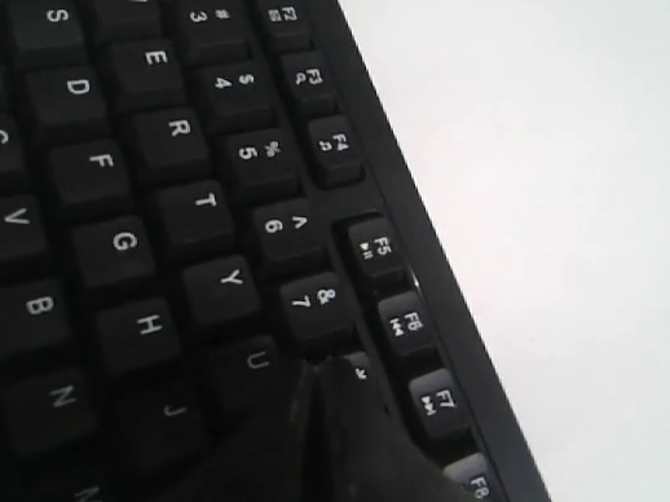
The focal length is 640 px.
Is the closest approach of the TCP's axis to the keyboard at (127, 170) within 1.5 inches?
no
if the hand moves 0.9 inches straight ahead, does it still fall short of the keyboard at (127, 170)
yes
